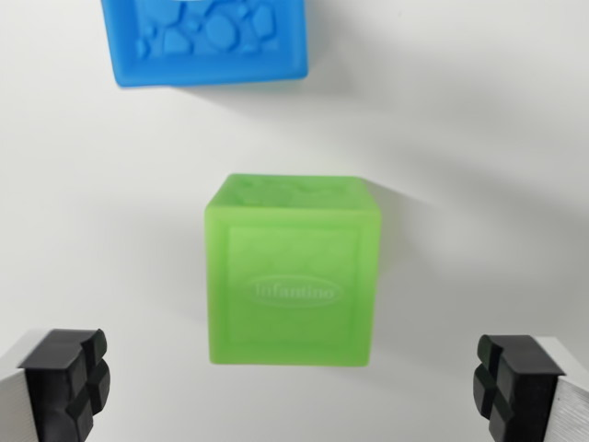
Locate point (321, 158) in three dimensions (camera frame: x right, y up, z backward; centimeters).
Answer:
(0.8, 2.6, -18.9)

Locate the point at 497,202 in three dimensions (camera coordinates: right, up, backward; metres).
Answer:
(0.081, 0.008, -0.193)

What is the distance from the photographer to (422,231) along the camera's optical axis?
0.20 meters

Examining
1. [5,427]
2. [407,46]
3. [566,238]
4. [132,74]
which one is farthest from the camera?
[566,238]

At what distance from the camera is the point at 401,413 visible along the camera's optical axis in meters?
0.22

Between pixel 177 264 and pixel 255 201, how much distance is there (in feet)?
0.23

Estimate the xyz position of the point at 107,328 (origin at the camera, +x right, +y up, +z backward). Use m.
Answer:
(-0.087, -0.047, -0.209)

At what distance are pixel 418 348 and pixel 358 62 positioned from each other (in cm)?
12.7

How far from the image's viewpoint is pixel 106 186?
19.1cm

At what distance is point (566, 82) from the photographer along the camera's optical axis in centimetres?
18.0

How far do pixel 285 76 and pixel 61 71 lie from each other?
3.94 inches

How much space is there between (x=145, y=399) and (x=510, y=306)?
172 mm

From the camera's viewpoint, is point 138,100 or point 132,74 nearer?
point 132,74

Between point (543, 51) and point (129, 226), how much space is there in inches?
6.98

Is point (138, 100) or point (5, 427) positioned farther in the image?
point (138, 100)

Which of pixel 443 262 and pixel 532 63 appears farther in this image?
pixel 443 262

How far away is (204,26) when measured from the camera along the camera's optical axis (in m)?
0.13

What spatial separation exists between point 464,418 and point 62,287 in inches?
7.63

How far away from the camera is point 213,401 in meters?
0.22

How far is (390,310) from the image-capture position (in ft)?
0.68

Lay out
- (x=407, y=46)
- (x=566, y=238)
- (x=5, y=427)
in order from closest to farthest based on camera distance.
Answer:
1. (x=5, y=427)
2. (x=407, y=46)
3. (x=566, y=238)

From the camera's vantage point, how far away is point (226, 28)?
0.13 m

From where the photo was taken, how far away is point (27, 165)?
18.9cm
